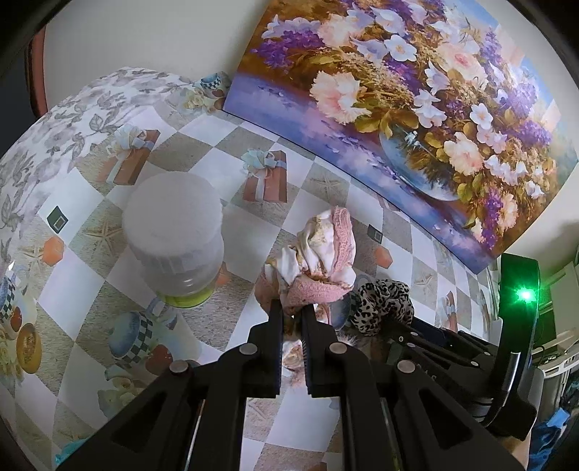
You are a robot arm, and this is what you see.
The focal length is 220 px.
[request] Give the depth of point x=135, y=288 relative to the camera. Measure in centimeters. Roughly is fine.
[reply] Roughly 15 cm.
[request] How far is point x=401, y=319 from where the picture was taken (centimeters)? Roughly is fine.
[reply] Roughly 19 cm.
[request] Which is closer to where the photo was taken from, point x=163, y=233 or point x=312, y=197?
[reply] Point x=163, y=233.
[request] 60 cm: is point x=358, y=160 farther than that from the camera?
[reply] No.
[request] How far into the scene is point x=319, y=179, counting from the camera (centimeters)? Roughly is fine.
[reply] Roughly 28 cm.
